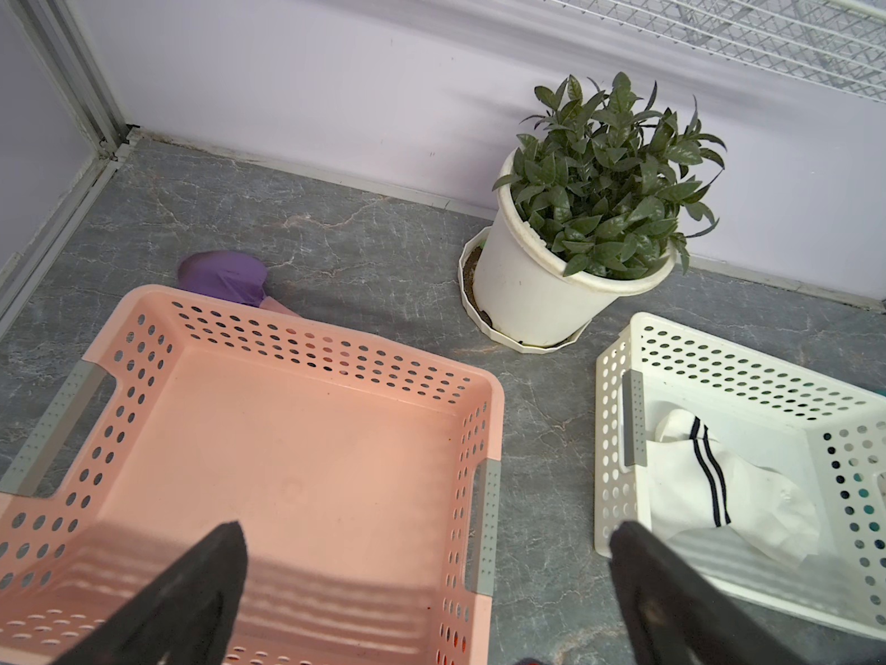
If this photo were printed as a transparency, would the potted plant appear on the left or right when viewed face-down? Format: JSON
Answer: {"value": "left"}
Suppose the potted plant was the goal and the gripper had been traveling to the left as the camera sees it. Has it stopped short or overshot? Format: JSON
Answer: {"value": "overshot"}
